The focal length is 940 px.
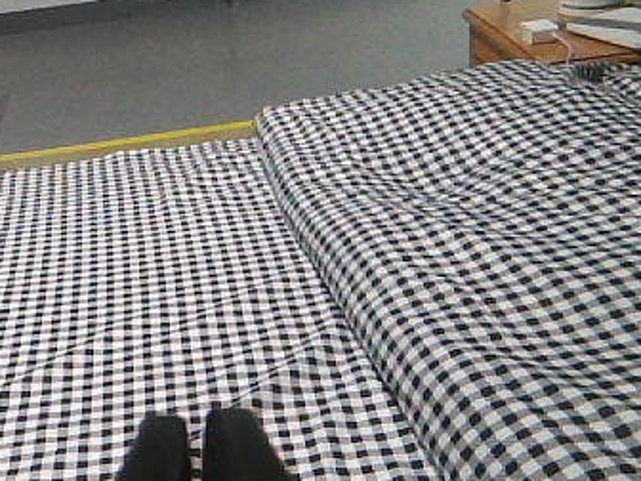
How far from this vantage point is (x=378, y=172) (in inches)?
48.06

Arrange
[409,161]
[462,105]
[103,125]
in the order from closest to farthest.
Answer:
1. [409,161]
2. [462,105]
3. [103,125]

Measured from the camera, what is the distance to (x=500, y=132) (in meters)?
1.251

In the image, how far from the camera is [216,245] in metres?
1.197

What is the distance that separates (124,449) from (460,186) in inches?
20.80

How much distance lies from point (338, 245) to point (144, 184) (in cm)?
45.8

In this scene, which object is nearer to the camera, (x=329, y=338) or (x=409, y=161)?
(x=329, y=338)

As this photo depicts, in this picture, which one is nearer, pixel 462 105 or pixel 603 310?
pixel 603 310

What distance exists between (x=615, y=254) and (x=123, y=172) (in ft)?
2.592

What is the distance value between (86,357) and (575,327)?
48.3 centimetres

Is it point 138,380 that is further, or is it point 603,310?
point 138,380

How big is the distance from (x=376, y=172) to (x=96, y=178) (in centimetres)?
47.3

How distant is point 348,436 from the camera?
845mm

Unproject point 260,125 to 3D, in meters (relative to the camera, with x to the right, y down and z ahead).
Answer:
(-0.092, -0.177, 1.454)

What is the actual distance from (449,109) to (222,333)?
52.0 cm

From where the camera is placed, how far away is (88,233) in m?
1.258

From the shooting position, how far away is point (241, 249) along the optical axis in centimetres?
118.6

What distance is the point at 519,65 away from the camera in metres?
1.490

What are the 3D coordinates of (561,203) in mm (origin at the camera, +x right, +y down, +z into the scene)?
(254, -39, 1056)

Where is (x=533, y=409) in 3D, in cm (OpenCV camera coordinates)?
(15.7, 12.6, 73.7)

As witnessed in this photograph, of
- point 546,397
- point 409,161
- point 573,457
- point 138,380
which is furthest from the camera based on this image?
point 409,161

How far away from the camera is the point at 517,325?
0.854 m

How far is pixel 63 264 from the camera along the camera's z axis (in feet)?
3.885
